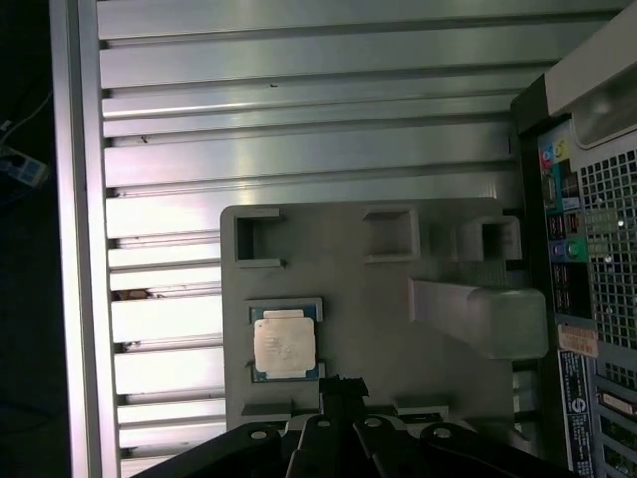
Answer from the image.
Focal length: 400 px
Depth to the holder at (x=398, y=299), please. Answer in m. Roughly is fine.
0.30 m.
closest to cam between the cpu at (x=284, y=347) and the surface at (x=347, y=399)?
The surface at (x=347, y=399).
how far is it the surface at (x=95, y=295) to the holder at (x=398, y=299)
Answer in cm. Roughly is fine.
23 cm.
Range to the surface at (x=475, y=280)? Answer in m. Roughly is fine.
0.30 m.
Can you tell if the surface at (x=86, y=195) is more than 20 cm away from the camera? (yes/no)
Yes.
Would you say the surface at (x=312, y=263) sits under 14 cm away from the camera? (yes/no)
No.
